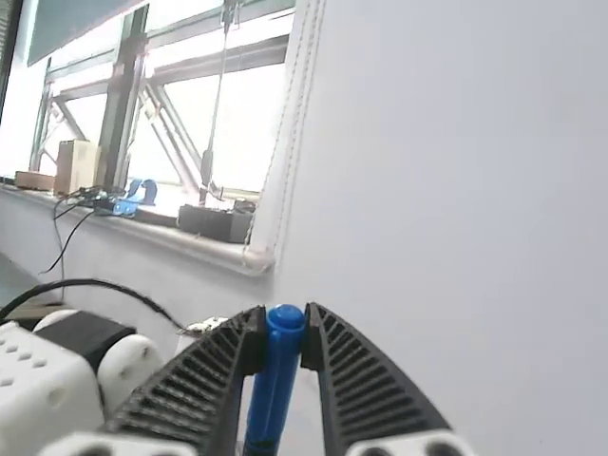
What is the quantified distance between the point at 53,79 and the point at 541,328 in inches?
88.79

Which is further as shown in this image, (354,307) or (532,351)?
(354,307)

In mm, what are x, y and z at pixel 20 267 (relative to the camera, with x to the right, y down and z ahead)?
(-1091, 145, 1597)

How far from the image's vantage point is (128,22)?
1.384 metres

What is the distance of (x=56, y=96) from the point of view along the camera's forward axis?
76.70 inches

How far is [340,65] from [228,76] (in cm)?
50.3

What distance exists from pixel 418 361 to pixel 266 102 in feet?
2.229

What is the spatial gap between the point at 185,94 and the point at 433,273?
104.2 cm

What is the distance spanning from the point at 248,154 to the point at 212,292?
1.177 ft

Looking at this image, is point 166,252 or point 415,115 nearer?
point 415,115

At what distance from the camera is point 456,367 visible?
468 mm

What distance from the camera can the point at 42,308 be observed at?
1178 mm

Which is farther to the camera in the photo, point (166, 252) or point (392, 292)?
point (166, 252)

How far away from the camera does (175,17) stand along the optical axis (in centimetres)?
124.3

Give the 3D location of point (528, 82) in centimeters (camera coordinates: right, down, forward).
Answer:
(22.3, -15.2, 44.7)

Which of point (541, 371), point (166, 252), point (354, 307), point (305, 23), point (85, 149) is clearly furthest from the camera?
point (85, 149)

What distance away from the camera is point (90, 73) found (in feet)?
5.581

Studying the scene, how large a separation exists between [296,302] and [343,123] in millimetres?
269

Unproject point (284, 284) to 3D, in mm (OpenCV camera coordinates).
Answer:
(-45, 86, 654)

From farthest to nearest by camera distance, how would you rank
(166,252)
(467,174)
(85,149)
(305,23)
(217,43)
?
(85,149) > (217,43) > (166,252) > (305,23) > (467,174)

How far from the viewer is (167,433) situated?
3.00 inches

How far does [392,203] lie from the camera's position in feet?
1.771

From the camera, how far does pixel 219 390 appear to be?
89 mm
